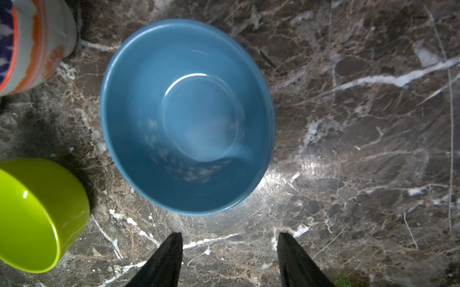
How much must you move, and which ways, to put your fingers on the plain blue bowl seen at column 187, row 115?
1. right 3.6 centimeters, down 4.8 centimeters, forward 7.6 centimeters
2. left 3.6 centimeters, down 4.8 centimeters, forward 7.6 centimeters
3. left 3.6 centimeters, up 4.8 centimeters, forward 7.6 centimeters
4. right 3.6 centimeters, up 4.8 centimeters, forward 7.6 centimeters
3
How far back from the lens is the yellow bowl seen at column 43, row 197?
1. 21.9 centimeters
2. 13.8 centimeters
3. 8.7 centimeters
2
Left of the end effector or right of it, where's the yellow bowl seen at column 43, row 197?
1. left
2. right
1
